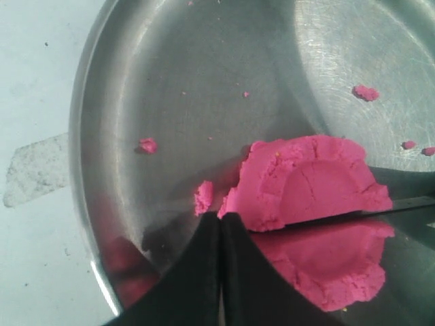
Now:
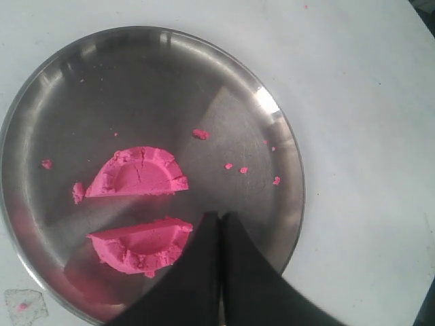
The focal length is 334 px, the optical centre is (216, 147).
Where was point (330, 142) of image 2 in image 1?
out of view
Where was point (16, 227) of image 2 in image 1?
[112, 263]
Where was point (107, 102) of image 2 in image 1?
[229, 41]
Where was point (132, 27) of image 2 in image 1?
out of view
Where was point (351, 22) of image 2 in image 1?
out of view
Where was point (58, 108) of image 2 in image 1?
[159, 49]
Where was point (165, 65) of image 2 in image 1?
out of view
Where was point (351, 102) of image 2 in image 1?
out of view
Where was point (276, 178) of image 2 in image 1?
out of view
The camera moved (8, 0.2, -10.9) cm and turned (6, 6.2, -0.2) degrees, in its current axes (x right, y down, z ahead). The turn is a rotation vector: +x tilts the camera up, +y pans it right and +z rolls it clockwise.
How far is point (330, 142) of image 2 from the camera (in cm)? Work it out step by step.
In image 1: out of view, so can't triangulate
Estimated depth ~ 39.0 cm
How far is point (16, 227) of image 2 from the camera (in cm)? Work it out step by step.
In image 1: (112, 263)
Lens distortion: small
With the camera's turn undone = (112, 263) rotated by (-6, -6.2, 0.2) degrees = (65, 309)
Parallax in y = 309 - 227 = 82 px
Pixels from centre = 309 - 147 = 162 px
Depth = (focal length * move down - pixels from centre * move ahead) / parallax = (334 * 0.2 - 162 * (-10.9)) / 82 = (66.8 - (-1765.8)) / 82 = 1832.6 / 82 = 22.3 cm
